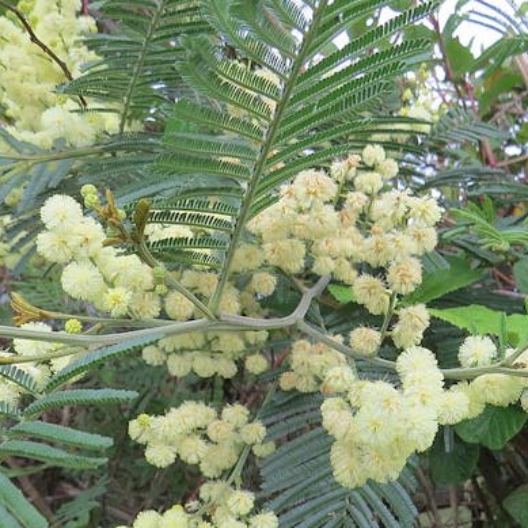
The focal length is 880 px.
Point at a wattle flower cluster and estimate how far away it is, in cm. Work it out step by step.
Pixel: (155, 291)
Edges: (41, 220), (266, 359)
Apparent size = √((266 − 41)² + (359 − 220)²) = 264 px
Real size ≈ 6.2 cm
Depth = focal length × real size ÷ apparent size = 880 × 6.2 ÷ 264 = 20.7 cm
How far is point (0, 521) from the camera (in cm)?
14.9
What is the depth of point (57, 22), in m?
0.291
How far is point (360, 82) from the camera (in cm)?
17.8
